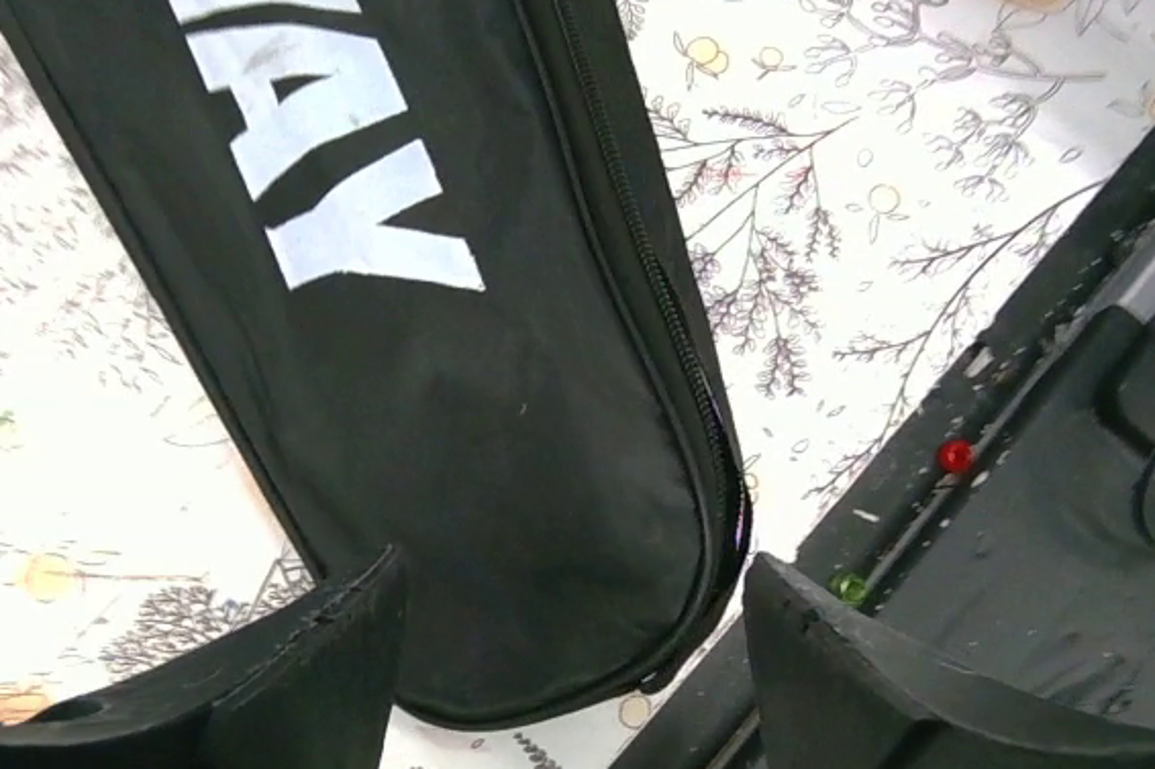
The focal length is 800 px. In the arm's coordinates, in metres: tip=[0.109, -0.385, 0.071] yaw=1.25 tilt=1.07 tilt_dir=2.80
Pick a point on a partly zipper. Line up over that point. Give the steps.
Partly zipper: pixel (672, 317)
Spot straight below the gripper: (566, 586)
Offset right in the image ≈ 0.026 m
Offset up in the image ≈ 0.070 m
Image right, in the arm's axes = (cos(yaw), sin(yaw)) = (cos(1.25), sin(1.25)) = (0.315, 0.949)
Image up, in the arm's axes = (-sin(yaw), cos(yaw)) = (-0.949, 0.315)
Move = offset right * image right + offset up * image up = 0.026 * (0.315, 0.949) + 0.070 * (-0.949, 0.315) = (-0.058, 0.047) m
Goal = tip + move = (0.109, -0.385) + (-0.058, 0.047) = (0.051, -0.338) m
Distance to move = sqrt((-0.058)^2 + 0.047^2) = 0.075 m
Already lined up (within 0.02 m)? 0.075 >= 0.02, so no
